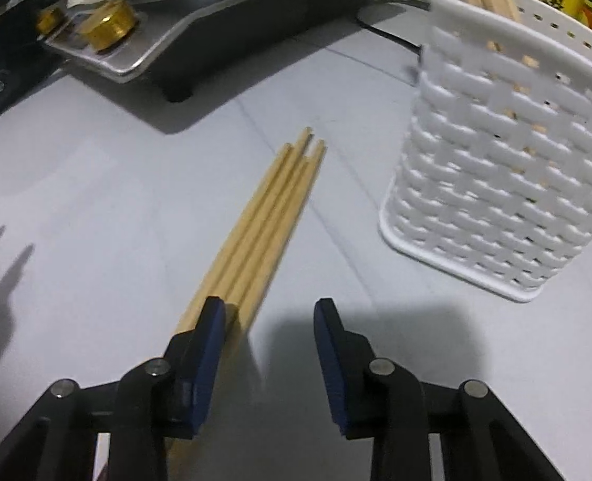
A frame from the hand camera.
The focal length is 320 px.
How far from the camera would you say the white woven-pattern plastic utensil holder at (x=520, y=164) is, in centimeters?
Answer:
8.4
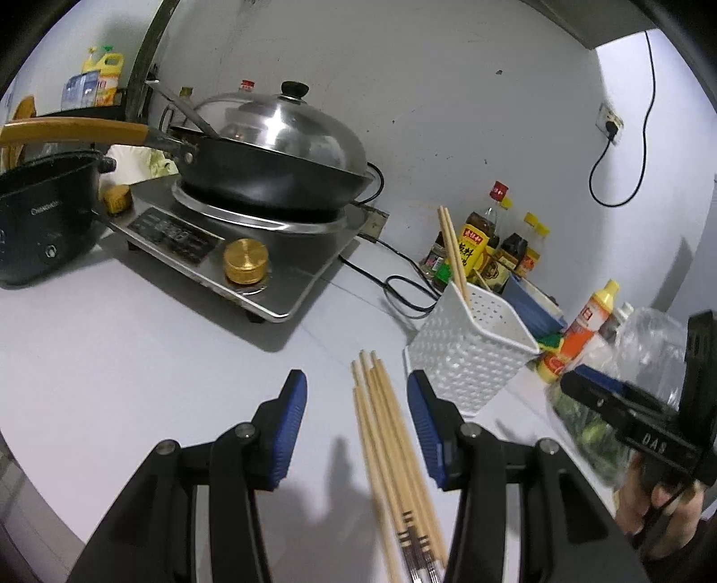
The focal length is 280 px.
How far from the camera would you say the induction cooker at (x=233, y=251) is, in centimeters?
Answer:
21.5
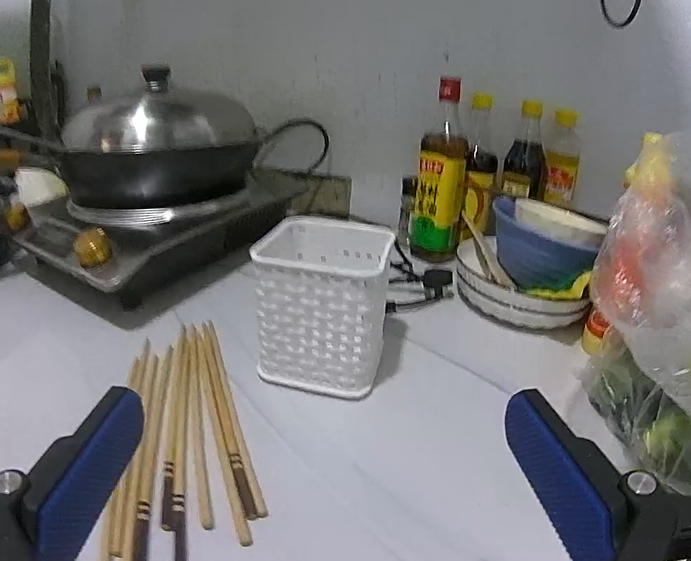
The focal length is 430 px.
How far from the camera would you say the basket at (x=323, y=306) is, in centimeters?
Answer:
31.5
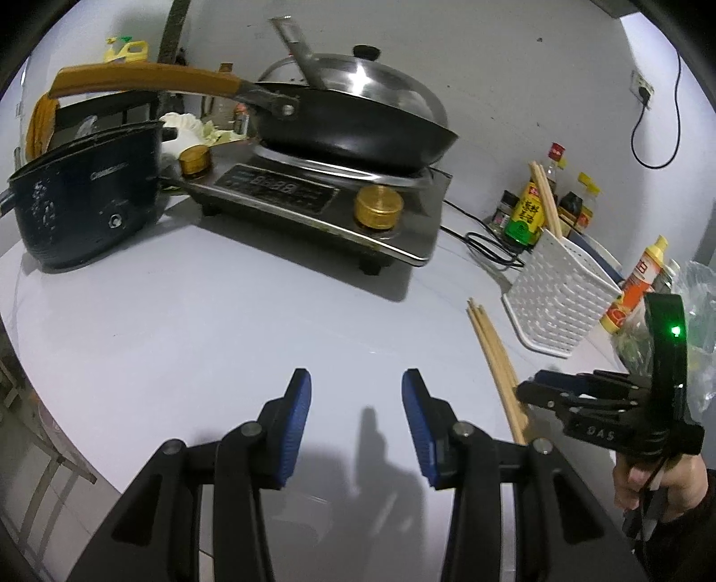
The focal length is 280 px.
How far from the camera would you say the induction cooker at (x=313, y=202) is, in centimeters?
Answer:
23.8
